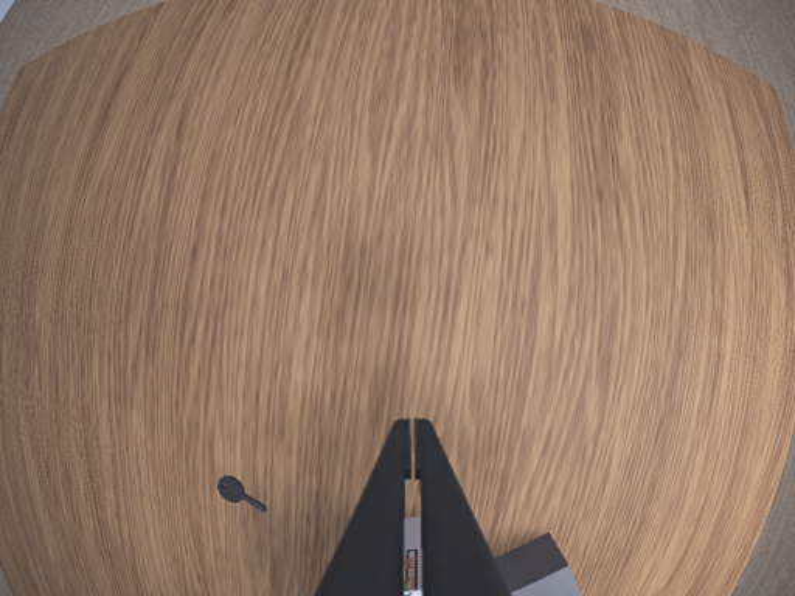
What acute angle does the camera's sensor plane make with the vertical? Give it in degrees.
86°
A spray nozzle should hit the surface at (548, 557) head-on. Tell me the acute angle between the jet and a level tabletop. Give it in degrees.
0°
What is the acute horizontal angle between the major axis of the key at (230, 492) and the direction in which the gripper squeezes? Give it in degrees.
35°
